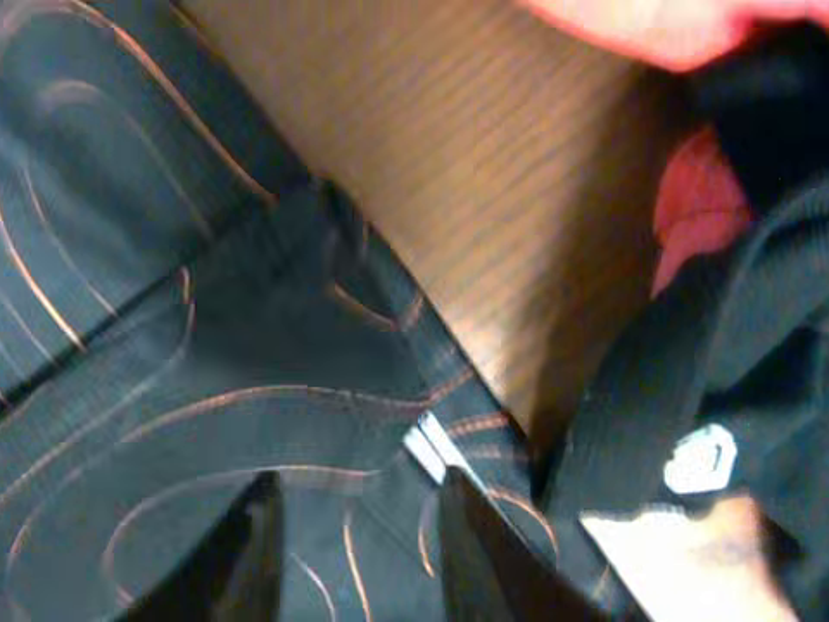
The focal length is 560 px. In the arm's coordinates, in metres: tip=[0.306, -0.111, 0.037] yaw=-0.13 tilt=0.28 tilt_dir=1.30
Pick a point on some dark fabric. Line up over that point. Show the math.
Dark fabric: at (767, 351)
Going straight down, the gripper lands at: (350, 415)
Error right in the picture ~ 0.087 m
Error up in the picture ~ 0.022 m
Picture right, in the arm's axes = (cos(yaw), sin(yaw)) = (cos(-0.13), sin(-0.13)) = (0.992, -0.130)
Picture up, in the arm's axes = (-sin(yaw), cos(yaw)) = (0.130, 0.992)
Move = error right * picture right + error up * picture up = 0.087 * (0.992, -0.130) + 0.022 * (0.130, 0.992) = (0.089, 0.011) m
New position = tip + move = (0.306, -0.111) + (0.089, 0.011) = (0.395, -0.100) m
Length of the move = sqrt(0.089**2 + 0.011**2) = 0.090 m
Lined up already (within 0.02 m)? 0.090 >= 0.02, so no
